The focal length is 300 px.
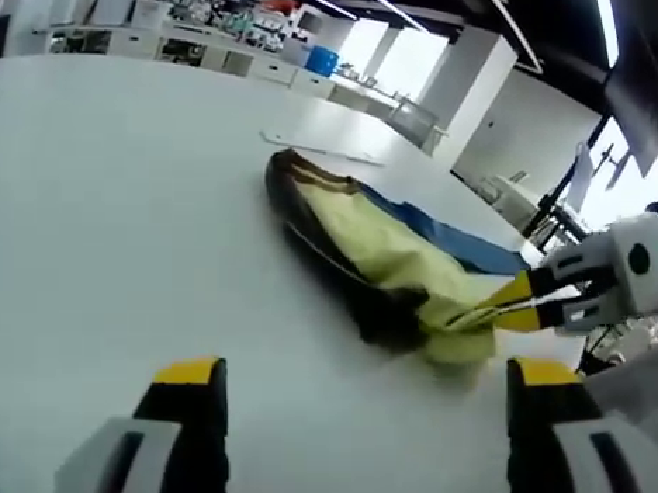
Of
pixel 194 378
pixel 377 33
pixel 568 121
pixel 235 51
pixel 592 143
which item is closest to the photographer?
pixel 194 378

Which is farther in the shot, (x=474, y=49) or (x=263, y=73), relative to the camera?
(x=474, y=49)

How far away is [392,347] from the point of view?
240 mm

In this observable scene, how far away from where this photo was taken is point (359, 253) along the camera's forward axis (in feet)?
0.902

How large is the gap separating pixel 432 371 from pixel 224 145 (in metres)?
0.399

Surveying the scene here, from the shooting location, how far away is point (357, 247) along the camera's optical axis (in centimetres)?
28.3

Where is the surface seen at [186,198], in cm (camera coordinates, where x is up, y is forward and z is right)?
(4.8, 28.0, -14.9)

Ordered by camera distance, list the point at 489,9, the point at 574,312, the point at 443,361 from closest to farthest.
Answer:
the point at 574,312, the point at 443,361, the point at 489,9

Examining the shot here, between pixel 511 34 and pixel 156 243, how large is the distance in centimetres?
525.0

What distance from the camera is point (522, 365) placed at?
0.093 m

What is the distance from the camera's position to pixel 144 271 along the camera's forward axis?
0.639 feet

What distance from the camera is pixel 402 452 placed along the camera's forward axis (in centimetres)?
16.2

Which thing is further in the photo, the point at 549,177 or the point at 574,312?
the point at 549,177

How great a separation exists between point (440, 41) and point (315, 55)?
404.2 cm

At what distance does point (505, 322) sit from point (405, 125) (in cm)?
308.8

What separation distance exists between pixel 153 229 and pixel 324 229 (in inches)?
6.40

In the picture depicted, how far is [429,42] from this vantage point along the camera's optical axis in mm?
4849

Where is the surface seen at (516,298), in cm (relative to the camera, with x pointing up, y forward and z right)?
(-4.2, 19.7, 14.6)

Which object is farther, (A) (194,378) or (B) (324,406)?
(B) (324,406)

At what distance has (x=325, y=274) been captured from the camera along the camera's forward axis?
28.2 centimetres

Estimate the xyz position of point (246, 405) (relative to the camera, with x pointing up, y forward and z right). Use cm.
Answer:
(-9.5, 15.7, -5.2)

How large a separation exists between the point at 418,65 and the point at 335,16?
310.9 centimetres

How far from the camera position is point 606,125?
0.665 m
